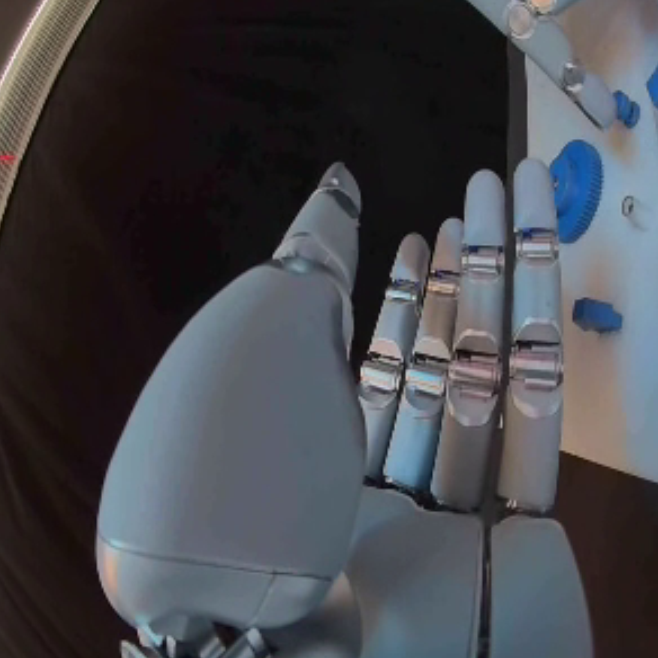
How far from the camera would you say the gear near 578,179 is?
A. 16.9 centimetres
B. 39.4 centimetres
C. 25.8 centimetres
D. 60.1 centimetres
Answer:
A. 16.9 centimetres
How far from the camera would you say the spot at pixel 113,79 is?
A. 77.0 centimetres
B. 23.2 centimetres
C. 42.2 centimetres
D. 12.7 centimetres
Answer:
A. 77.0 centimetres
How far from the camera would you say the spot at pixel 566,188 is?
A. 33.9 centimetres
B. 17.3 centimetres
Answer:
B. 17.3 centimetres
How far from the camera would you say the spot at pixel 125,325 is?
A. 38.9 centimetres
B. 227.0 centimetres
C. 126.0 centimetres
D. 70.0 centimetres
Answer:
D. 70.0 centimetres
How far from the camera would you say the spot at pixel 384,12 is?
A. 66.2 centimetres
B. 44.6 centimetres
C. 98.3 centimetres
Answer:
A. 66.2 centimetres
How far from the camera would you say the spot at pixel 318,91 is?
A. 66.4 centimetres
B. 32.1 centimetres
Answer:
A. 66.4 centimetres
